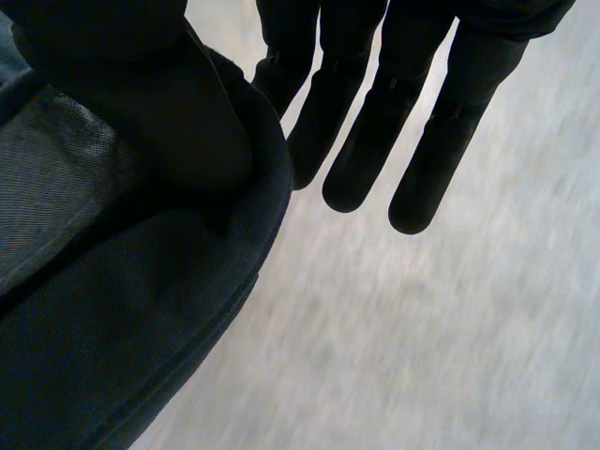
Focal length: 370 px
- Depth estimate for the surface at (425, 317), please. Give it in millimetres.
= 639
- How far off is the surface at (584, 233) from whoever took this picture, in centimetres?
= 63.8
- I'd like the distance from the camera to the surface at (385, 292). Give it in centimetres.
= 66.3
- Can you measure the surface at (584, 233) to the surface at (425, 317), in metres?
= 0.315
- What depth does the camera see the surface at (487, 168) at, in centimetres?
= 70.3
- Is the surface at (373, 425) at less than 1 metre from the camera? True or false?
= true
